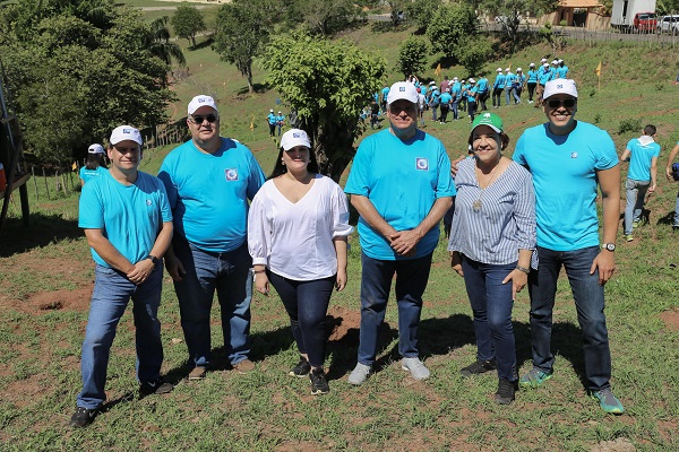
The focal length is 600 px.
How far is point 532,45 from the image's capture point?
36.8m

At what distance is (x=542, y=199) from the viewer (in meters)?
4.15

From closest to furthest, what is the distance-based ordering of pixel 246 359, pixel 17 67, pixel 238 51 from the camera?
pixel 246 359, pixel 17 67, pixel 238 51

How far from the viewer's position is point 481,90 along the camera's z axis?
23.2 meters

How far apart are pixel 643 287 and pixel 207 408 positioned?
5.79 metres

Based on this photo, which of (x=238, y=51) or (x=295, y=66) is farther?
(x=238, y=51)

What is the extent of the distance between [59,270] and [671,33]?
35365 millimetres

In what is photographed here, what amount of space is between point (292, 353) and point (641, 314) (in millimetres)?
3940

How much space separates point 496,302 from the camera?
4211 millimetres

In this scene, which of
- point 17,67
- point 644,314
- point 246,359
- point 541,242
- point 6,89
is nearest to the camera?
point 541,242

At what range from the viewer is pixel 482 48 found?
35938mm

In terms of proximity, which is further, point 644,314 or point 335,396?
point 644,314

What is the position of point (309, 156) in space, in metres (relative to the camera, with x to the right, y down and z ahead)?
(-0.22, -0.50, 4.30)

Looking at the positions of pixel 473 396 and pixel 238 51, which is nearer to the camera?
pixel 473 396

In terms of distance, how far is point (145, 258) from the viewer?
13.8 feet

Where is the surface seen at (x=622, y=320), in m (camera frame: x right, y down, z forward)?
(3.01, 1.00, 6.38)

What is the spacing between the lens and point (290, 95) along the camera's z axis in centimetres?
1451

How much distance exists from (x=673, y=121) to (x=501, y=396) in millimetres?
13069

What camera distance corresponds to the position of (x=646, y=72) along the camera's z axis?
2670 cm

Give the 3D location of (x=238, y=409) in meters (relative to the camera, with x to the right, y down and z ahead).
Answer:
(-0.74, 1.35, 4.39)

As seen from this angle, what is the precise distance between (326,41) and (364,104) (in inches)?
72.9

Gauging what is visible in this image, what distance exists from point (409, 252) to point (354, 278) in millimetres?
5652

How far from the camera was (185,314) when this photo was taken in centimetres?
483
